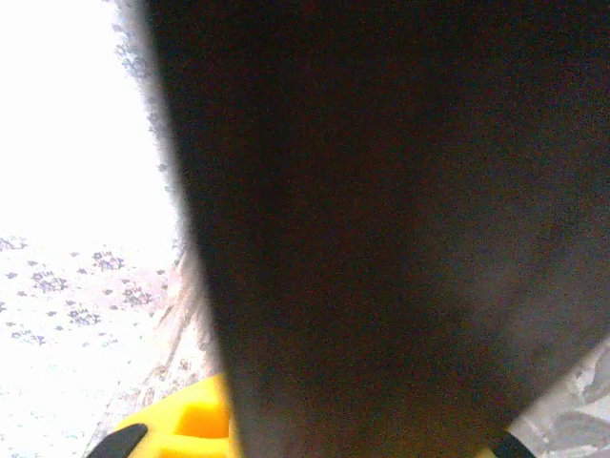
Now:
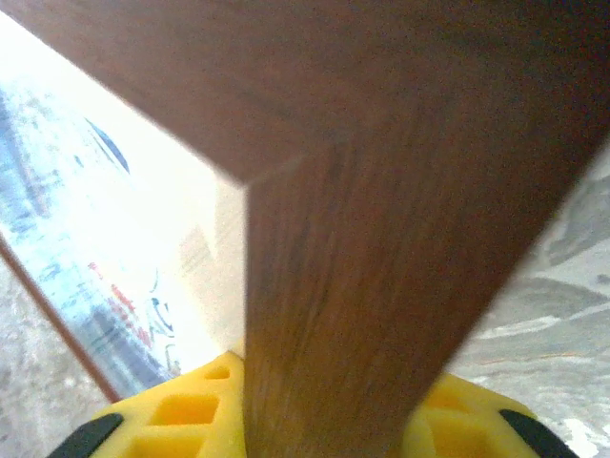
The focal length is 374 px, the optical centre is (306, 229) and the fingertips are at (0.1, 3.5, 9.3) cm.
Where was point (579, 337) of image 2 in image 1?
out of view
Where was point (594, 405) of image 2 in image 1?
out of view
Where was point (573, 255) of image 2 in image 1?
[600, 397]
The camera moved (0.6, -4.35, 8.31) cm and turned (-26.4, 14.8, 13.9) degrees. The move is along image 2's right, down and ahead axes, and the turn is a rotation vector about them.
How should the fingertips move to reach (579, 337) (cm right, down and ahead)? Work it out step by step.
Same point in image 1: out of view, so can't triangulate
Depth by eye ≈ 10.6 cm
Right of the camera = (x - centre x) · depth / focal length = (579 - 306) · 10.6 / 374 = 7.7 cm
Down from the camera = (y - centre y) · depth / focal length = (337 - 229) · 10.6 / 374 = 3.1 cm
From the fingertips = (right, down, depth) - fingertips = (7.7, 3.1, 10.6) - (0.1, 3.5, 9.3) = (7.6, -0.4, 1.3) cm
If I closed now, would that point be between the fingertips? no
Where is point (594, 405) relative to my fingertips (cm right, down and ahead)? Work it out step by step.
Same point in image 1: out of view, so can't triangulate
Depth by eye ≈ 10.8 cm
Right of the camera = (x - centre x) · depth / focal length = (594 - 306) · 10.8 / 374 = 8.3 cm
Down from the camera = (y - centre y) · depth / focal length = (405 - 229) · 10.8 / 374 = 5.1 cm
From the fingertips = (right, down, depth) - fingertips = (8.3, 5.1, 10.8) - (0.1, 3.5, 9.3) = (8.2, 1.6, 1.5) cm
If I closed now, would that point be between the fingertips? no
